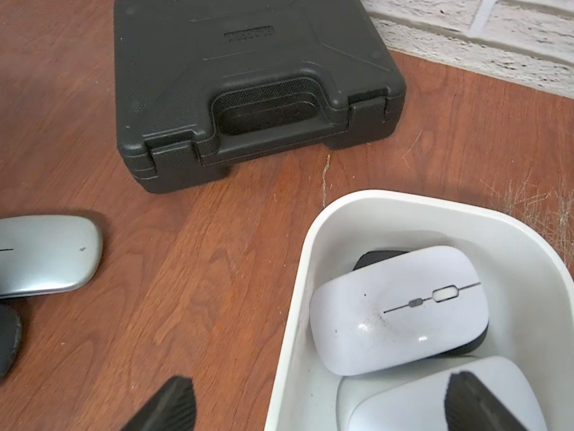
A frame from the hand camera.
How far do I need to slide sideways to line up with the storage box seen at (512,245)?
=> 0.126 m to the right, roughly.
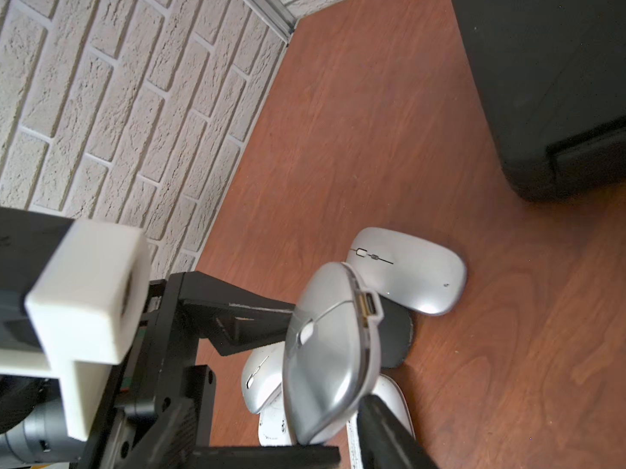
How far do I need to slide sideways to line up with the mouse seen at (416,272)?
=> 0.119 m to the right, roughly.
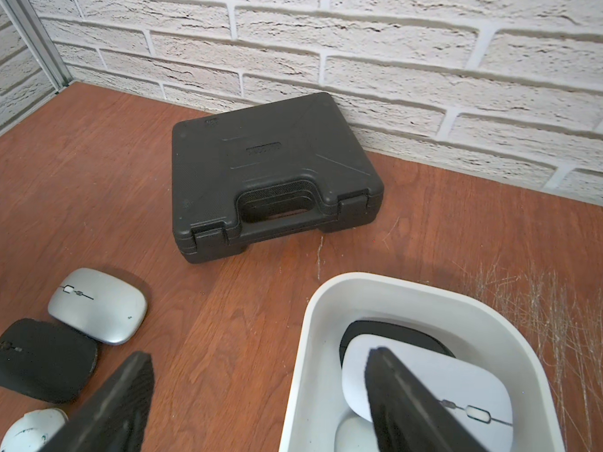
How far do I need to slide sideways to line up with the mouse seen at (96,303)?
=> 0.179 m to the left, roughly.
